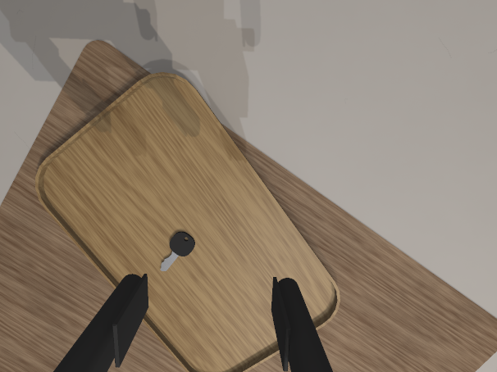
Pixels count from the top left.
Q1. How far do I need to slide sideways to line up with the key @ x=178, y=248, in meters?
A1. 0.042 m left

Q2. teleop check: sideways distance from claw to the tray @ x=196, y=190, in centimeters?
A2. 2.4 cm left

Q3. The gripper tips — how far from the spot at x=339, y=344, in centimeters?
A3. 23.0 cm

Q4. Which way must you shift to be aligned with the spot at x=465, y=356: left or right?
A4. Right

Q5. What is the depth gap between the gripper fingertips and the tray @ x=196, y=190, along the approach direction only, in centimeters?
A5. 14.1 cm

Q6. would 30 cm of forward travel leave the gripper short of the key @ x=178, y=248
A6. No

